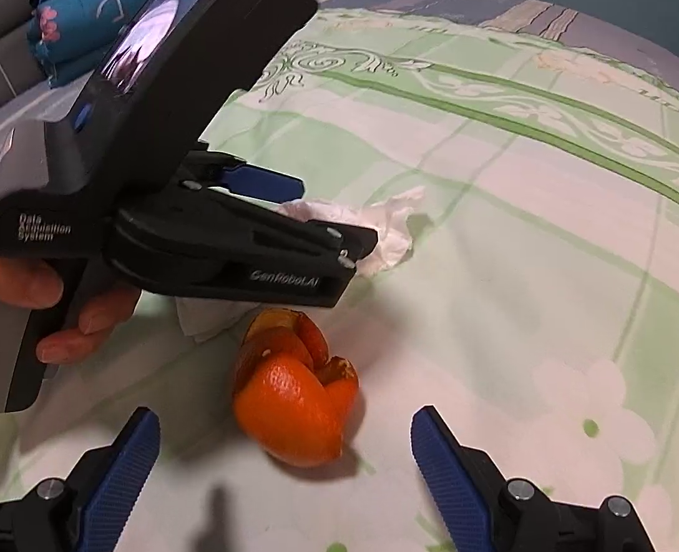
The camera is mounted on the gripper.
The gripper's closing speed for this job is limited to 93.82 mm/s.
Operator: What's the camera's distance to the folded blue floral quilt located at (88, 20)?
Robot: The distance between the lens and the folded blue floral quilt located at (88, 20) is 0.871 m.
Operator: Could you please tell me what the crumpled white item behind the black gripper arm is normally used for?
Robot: It is normally used for wiping or cleaning things up.
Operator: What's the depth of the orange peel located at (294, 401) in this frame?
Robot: Measured from the camera, the orange peel located at (294, 401) is 0.121 m away.
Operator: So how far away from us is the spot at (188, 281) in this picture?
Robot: Seen from the camera, the spot at (188, 281) lies at a depth of 0.101 m.
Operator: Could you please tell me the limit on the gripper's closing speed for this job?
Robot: The gripper's closing speed is limited to 93.82 mm/s.
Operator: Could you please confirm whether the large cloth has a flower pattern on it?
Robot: Yes, it does.
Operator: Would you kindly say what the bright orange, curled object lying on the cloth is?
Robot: It appears to be a piece of orange peel.
